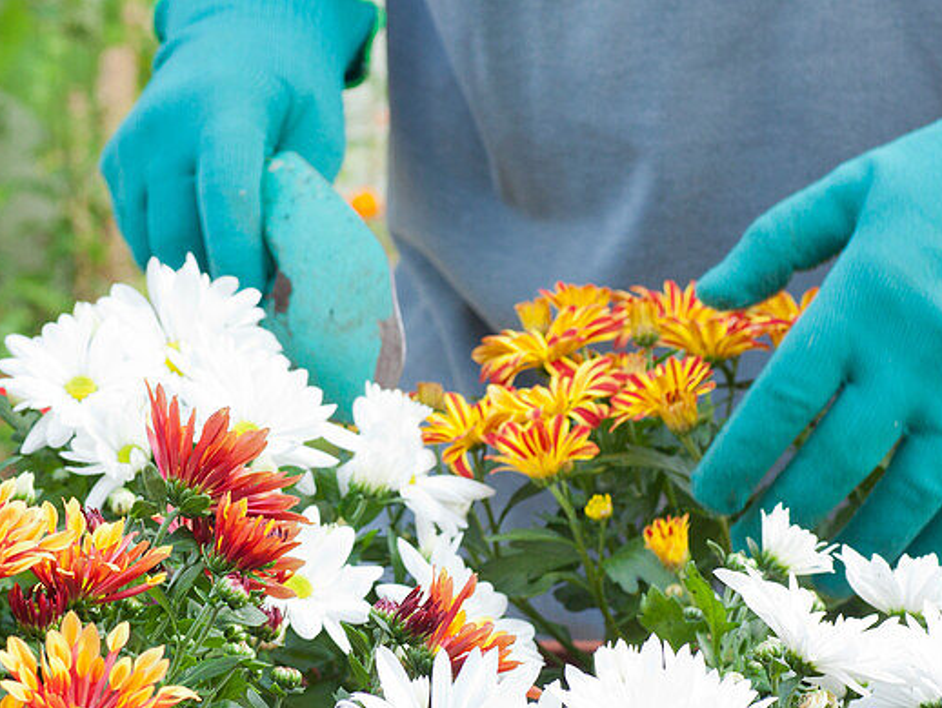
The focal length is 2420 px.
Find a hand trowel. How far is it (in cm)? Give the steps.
Position in the image: (328, 284)
Edges: (284, 153), (351, 412)
Size in pixels = √((351 - 284)² + (412 - 153)²) = 268 px
True size ≈ 10.0 cm
Distance = focal length × true size / size in pixels = 2420 × 10.0 / 268 = 90.3 cm
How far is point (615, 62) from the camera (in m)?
1.061
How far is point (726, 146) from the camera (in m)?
1.061
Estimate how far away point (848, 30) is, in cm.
103.1
